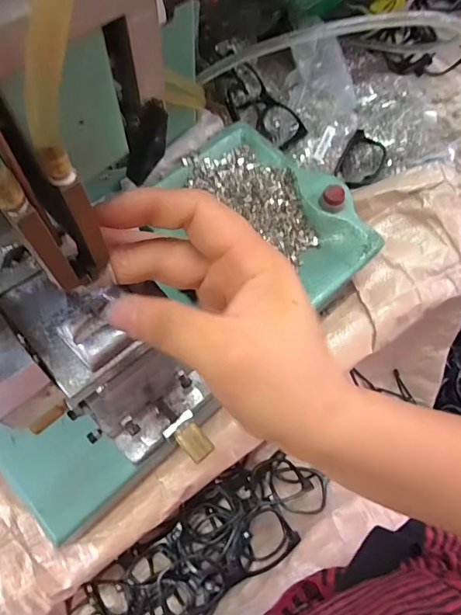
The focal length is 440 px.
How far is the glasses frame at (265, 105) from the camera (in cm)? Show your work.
Opposite edges: (231, 70), (298, 143)
Physical size ≈ 11.3 cm
Apparent size = √((298 − 231)² + (143 − 70)²) = 99 px
Distance = focal length × physical size / apparent size = 440 × 11.3 / 99 = 50.2 cm
